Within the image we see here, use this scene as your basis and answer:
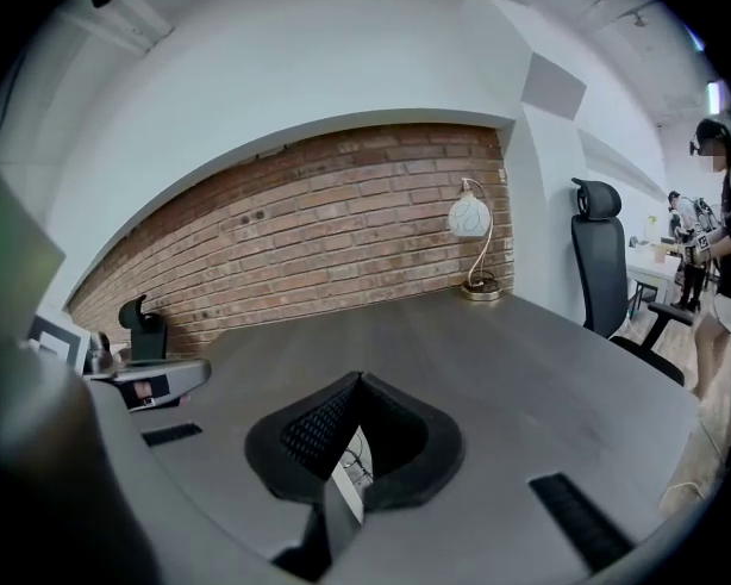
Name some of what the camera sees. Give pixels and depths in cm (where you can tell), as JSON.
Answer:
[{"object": "person", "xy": [725, 237]}, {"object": "case", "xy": [352, 454], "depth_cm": 18.8}]

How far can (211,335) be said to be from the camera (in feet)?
2.42

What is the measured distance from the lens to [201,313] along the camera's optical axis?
2.304 ft

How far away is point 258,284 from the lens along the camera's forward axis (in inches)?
26.61

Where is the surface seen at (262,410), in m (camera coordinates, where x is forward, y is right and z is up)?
(0.284, -0.199, -0.229)

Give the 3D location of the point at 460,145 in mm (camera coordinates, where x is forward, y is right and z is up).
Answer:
(543, 376, 577)

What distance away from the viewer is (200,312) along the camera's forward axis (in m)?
0.70

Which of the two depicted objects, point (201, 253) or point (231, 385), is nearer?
point (231, 385)

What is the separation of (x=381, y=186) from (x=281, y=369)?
0.66 m

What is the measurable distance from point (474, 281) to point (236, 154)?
3.155 feet

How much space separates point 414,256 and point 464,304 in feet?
0.83

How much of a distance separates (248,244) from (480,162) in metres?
1.00

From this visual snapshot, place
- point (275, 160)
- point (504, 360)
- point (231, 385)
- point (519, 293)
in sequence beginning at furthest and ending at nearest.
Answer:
point (519, 293) > point (275, 160) > point (231, 385) > point (504, 360)

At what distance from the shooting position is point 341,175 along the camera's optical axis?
1.879ft

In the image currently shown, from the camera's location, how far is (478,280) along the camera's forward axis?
1.994ft

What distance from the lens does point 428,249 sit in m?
0.66

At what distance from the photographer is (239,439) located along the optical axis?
22.0 cm

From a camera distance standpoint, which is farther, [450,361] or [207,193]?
[207,193]
